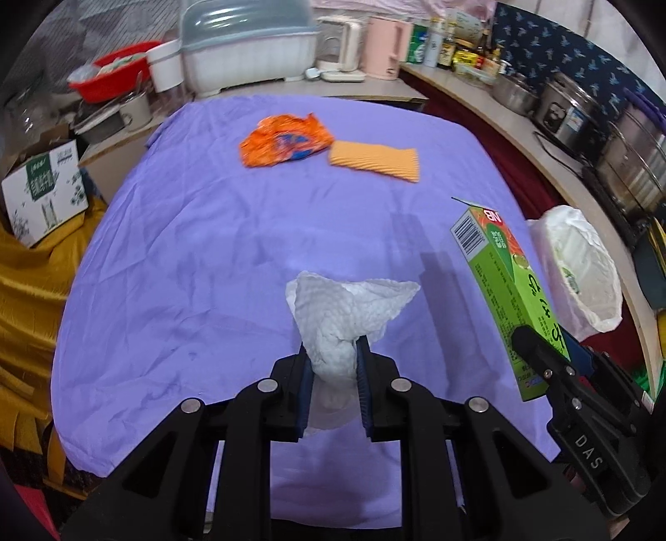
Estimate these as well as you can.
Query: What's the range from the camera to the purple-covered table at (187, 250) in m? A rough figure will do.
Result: ~0.25 metres
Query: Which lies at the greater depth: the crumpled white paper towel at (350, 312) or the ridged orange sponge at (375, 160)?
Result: the ridged orange sponge
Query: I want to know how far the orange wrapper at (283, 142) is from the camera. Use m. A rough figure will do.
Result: ~0.34 metres
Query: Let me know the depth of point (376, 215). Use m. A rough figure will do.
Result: ~0.30 metres
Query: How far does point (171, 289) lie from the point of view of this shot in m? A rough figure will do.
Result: ~0.22 metres
